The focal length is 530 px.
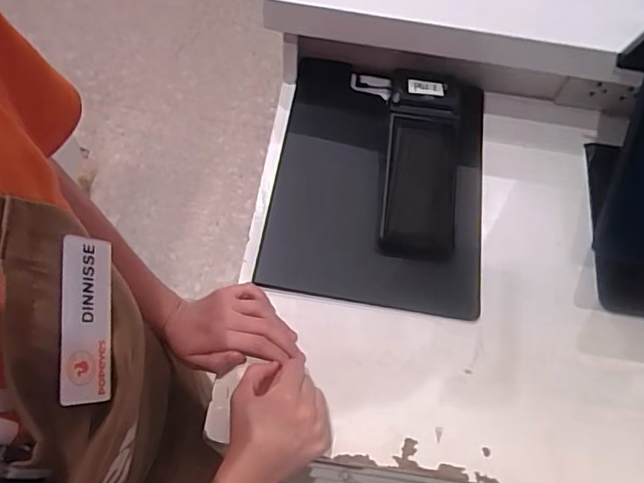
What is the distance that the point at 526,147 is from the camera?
2.183 ft

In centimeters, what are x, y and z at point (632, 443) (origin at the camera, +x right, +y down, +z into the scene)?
(29.8, 19.5, 51.1)

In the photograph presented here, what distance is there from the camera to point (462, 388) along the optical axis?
0.525 meters

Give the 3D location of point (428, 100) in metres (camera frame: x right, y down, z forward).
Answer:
(0.122, -0.162, 0.610)

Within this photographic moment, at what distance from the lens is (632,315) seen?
568 mm

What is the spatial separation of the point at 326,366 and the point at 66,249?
1.074 ft

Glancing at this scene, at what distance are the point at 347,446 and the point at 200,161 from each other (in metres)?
1.232

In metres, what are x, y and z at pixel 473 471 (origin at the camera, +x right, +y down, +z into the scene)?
(0.139, 0.211, 0.489)

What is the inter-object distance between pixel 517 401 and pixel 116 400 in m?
0.408

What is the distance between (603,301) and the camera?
22.44 inches

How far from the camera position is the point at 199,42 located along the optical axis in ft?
5.676

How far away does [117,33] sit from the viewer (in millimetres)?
1763

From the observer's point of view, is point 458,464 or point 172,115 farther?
point 172,115

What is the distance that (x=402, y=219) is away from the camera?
1.908ft

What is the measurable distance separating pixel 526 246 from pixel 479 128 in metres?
0.164

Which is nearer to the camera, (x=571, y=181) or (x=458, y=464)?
(x=458, y=464)

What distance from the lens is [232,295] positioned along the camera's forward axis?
535mm

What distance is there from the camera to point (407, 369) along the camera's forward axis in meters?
0.528

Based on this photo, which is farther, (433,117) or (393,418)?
(433,117)

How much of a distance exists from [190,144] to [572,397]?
4.381 ft

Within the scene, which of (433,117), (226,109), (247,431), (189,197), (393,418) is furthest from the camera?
(226,109)

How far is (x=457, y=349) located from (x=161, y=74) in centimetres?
146.7

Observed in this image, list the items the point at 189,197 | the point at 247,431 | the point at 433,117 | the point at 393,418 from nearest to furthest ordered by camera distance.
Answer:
the point at 247,431 → the point at 393,418 → the point at 433,117 → the point at 189,197
